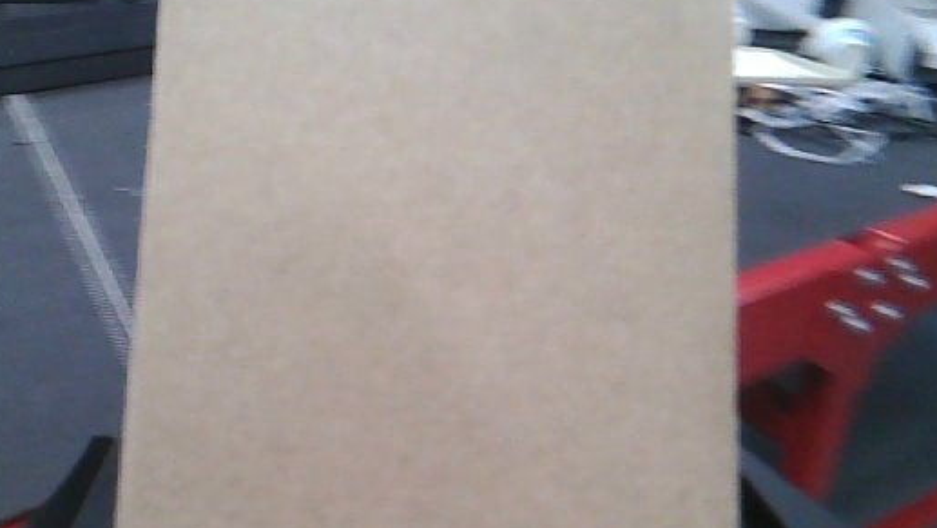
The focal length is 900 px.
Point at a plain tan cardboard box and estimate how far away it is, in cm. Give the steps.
Pixel: (432, 440)
Edge pixels: (142, 277), (733, 277)
Size in the image = 733 - 142 = 591 px
True size: about 5.4 cm
Distance from the camera = focal length * true size / size in the image = 900 * 5.4 / 591 = 8.2 cm
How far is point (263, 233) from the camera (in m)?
0.082
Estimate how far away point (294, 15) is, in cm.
8.5
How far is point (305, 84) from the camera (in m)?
0.084
